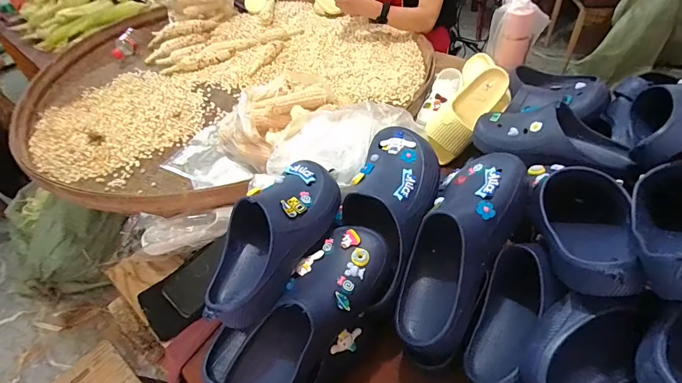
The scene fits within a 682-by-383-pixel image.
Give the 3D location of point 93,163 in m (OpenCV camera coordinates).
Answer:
(-0.637, -0.073, 0.973)

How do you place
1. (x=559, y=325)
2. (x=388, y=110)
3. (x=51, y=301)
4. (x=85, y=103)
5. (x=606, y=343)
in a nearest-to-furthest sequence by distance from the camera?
(x=559, y=325) → (x=606, y=343) → (x=388, y=110) → (x=85, y=103) → (x=51, y=301)

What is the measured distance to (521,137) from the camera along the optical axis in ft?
2.328

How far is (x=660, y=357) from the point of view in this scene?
33.6cm

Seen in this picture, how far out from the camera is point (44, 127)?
1.099 metres

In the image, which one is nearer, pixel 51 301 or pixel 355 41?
pixel 355 41

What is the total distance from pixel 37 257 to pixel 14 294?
0.328 metres

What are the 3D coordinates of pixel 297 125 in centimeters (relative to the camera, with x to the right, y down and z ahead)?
(-8.3, -12.6, 72.3)

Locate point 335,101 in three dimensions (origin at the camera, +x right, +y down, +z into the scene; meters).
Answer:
(-0.012, -0.202, 0.846)

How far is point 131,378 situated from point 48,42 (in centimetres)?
165.0

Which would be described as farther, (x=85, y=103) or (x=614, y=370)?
(x=85, y=103)

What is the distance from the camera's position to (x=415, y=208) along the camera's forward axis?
0.560 m

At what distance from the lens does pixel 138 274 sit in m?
0.757

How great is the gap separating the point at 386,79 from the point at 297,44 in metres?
0.401

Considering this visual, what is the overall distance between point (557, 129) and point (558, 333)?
15.40 inches

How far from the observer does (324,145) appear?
26.73 inches

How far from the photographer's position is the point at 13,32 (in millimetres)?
1740

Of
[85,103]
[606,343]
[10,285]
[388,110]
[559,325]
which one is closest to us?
[559,325]

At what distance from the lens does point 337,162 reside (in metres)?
0.677

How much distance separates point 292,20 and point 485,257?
1.283 meters

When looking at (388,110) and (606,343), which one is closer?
(606,343)

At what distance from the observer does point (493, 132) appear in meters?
0.761

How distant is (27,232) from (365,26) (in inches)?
66.25
